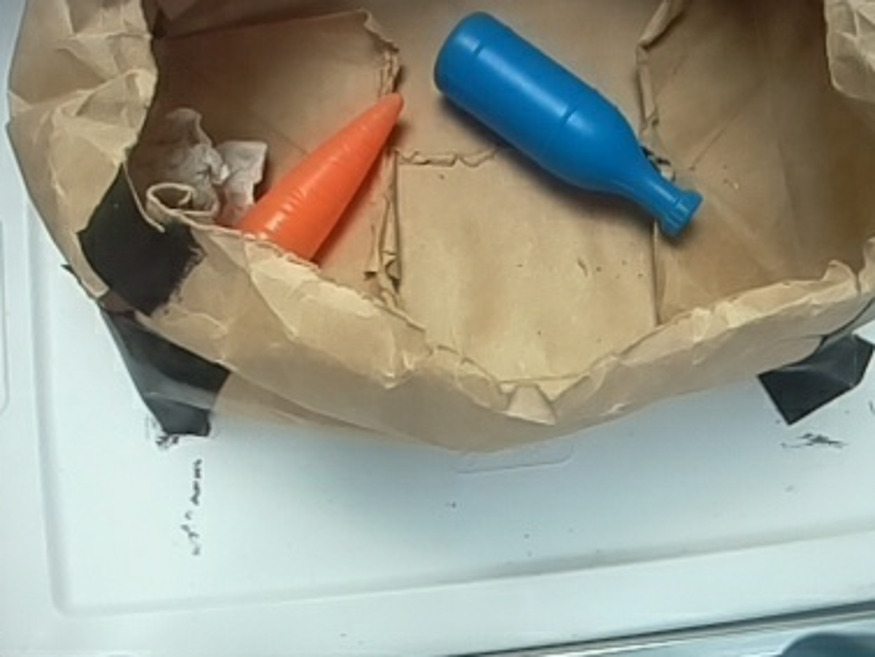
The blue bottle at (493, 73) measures 3.2 cm across.
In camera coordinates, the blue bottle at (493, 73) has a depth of 27.6 cm.
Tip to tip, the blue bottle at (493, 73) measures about 11.0 cm.
